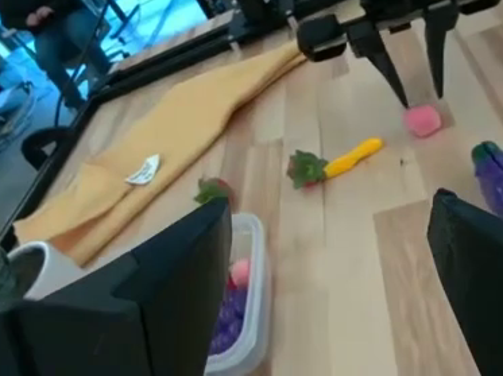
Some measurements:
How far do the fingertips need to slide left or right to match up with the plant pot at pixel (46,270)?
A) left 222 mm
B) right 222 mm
A
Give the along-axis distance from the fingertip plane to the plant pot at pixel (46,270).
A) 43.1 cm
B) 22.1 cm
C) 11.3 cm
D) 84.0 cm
B
